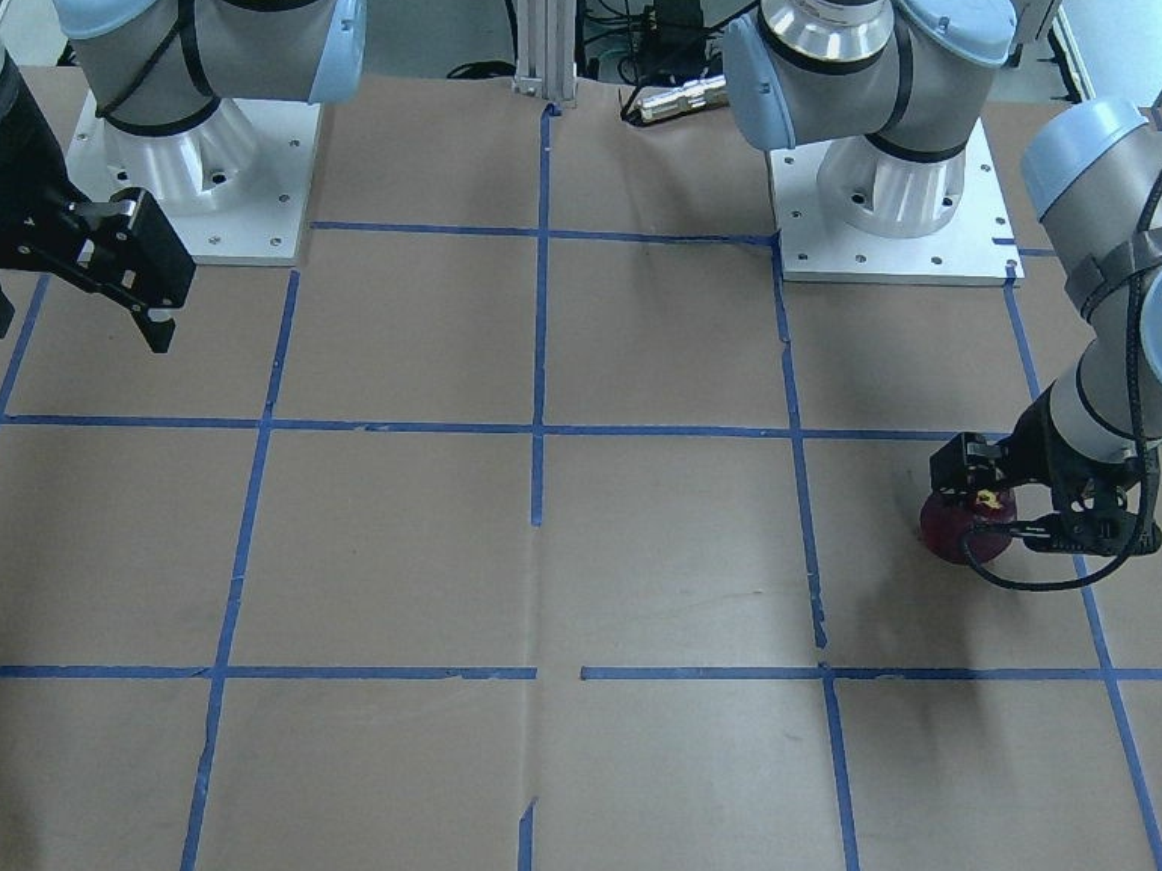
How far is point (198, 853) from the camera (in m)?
0.770
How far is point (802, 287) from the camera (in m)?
1.075
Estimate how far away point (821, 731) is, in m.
0.838
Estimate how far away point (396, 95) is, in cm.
117.9
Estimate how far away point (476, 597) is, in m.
0.881
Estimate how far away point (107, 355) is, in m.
0.990
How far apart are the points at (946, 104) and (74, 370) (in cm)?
84.7
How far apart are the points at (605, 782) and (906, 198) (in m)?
0.658
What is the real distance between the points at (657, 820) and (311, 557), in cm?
36.6
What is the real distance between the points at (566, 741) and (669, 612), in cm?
14.1
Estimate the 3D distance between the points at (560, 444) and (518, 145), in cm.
39.6
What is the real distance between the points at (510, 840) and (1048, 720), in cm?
44.2
